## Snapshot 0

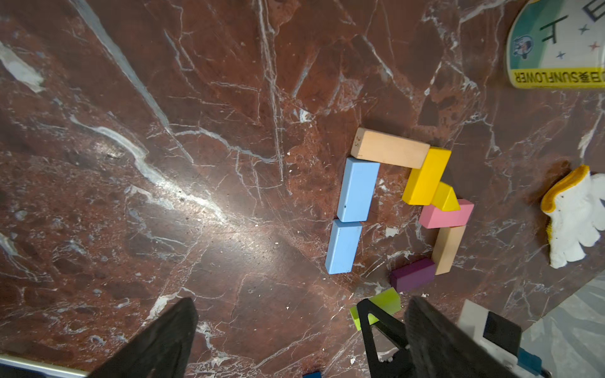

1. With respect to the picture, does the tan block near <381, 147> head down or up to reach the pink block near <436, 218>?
Down
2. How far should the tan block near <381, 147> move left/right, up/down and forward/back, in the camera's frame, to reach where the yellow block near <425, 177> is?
Right: 57 millimetres, down: 25 millimetres and forward: 28 millimetres
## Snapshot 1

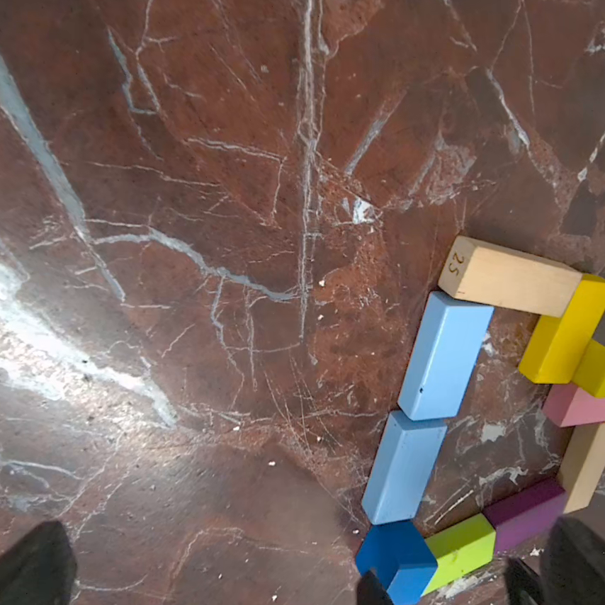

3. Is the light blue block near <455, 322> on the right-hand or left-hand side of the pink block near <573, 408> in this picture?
Left
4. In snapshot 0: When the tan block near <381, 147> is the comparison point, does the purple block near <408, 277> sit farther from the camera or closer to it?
Farther
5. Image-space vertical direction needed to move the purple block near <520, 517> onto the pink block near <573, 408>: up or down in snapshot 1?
Up
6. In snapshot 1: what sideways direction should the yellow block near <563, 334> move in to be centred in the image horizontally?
Left
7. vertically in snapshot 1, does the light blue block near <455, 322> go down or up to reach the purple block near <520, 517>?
Down
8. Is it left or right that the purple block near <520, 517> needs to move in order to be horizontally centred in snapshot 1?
Left
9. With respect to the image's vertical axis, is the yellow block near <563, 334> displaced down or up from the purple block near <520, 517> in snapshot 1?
Up
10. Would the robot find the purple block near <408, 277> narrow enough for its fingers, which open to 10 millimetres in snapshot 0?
No
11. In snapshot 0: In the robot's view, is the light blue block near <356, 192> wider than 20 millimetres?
Yes
